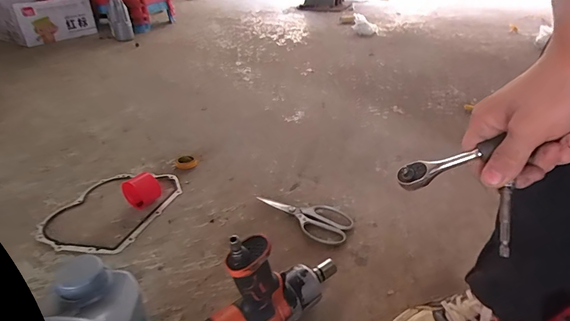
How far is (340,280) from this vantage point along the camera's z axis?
1.913ft

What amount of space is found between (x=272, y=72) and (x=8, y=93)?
0.97 meters

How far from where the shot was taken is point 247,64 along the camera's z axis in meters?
1.68

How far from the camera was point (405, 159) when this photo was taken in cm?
92.2

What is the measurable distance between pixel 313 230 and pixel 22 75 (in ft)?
4.55

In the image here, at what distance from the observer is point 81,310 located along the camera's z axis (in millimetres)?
323

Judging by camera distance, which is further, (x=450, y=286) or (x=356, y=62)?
(x=356, y=62)

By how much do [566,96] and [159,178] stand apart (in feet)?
2.49

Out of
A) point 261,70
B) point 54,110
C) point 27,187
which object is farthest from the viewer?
point 261,70

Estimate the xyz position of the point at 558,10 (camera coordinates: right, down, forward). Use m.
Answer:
(0.203, -0.111, 0.258)

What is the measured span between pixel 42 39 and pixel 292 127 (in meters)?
1.69

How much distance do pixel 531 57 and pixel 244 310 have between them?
6.740ft

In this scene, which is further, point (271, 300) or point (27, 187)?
point (27, 187)

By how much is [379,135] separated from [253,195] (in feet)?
1.55

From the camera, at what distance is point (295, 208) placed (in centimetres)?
72.2

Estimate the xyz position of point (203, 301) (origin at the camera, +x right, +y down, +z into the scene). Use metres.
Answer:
(-0.128, 0.221, 0.546)

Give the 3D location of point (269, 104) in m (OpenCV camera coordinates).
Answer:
(-0.056, -0.197, 1.224)

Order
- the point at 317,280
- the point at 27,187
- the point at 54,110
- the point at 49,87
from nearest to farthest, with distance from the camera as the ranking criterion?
the point at 317,280
the point at 27,187
the point at 54,110
the point at 49,87

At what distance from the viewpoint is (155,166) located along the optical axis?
0.87 metres

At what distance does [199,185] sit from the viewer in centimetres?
80.5

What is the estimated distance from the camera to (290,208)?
727mm

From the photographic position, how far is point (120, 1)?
1957 millimetres

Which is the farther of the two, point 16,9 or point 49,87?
point 16,9
